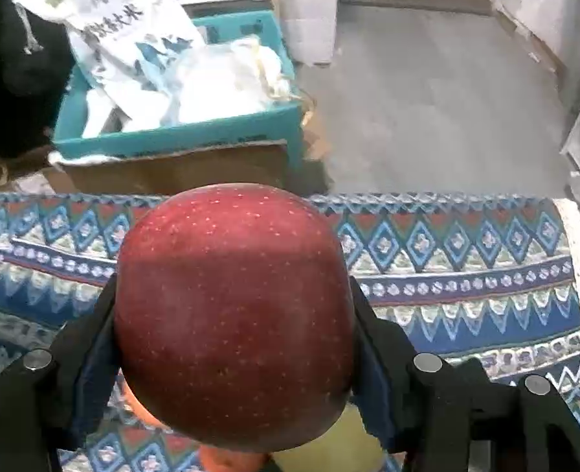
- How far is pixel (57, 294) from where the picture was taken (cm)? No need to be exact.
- 32 cm.
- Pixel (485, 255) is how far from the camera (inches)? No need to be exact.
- 14 in.
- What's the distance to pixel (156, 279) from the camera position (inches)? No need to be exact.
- 3 in.
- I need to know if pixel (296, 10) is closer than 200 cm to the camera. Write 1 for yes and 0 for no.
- 1
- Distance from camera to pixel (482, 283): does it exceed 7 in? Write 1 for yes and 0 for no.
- 1
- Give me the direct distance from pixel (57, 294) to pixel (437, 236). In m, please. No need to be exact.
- 0.36 m.
